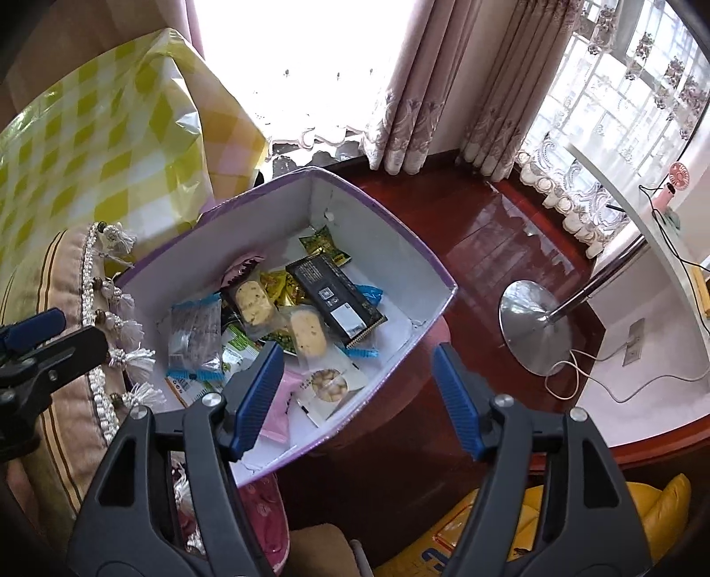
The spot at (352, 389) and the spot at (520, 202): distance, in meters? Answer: roughly 1.531 m
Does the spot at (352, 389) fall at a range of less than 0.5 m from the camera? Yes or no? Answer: Yes.
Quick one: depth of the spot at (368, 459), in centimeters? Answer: I'd say 64.7 cm.
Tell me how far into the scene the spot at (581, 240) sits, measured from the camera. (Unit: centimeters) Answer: Estimated at 109.1 cm.
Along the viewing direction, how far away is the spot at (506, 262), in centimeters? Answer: Close to 112.1 cm.
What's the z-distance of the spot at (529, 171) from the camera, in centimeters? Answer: Around 118.0 cm.
